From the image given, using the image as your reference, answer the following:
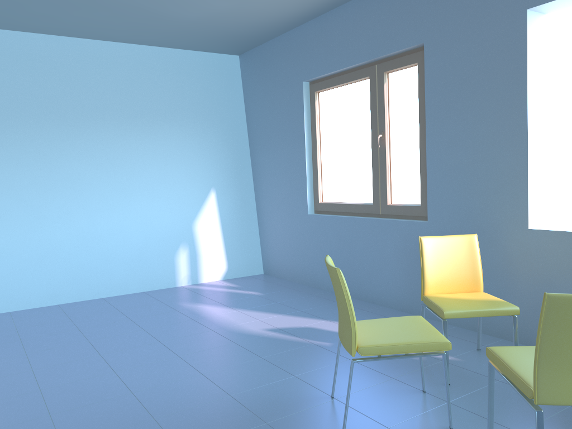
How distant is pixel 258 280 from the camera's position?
5250 mm

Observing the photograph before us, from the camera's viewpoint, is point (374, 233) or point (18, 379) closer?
point (18, 379)

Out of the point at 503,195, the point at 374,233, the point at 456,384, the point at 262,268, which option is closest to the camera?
the point at 456,384

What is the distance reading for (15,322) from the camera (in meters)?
4.02

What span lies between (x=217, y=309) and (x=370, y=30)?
8.45 feet

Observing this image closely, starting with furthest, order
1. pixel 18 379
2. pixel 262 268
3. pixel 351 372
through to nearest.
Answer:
pixel 262 268 > pixel 18 379 > pixel 351 372

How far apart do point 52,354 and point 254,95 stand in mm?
3397

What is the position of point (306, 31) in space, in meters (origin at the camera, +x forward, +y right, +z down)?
(4.60, 0.19, -1.70)

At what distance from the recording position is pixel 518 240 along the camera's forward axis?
2988 millimetres

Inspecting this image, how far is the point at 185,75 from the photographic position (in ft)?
17.5

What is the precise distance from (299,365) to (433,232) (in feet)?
4.62

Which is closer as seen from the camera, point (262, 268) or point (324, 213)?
point (324, 213)

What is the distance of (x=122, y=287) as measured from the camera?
484cm

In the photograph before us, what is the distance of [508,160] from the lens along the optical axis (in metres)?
3.00

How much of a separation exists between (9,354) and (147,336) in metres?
0.87

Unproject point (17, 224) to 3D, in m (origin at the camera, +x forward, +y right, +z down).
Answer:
(4.36, -2.36, 0.09)

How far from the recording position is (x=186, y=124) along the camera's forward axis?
5.28 meters

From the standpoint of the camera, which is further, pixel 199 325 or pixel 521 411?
pixel 199 325

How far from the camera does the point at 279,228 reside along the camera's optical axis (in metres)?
5.26

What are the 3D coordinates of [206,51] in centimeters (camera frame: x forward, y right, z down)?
(545, -87, -180)

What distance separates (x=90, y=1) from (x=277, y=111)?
2.01m

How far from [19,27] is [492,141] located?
405cm

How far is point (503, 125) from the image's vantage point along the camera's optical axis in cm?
302
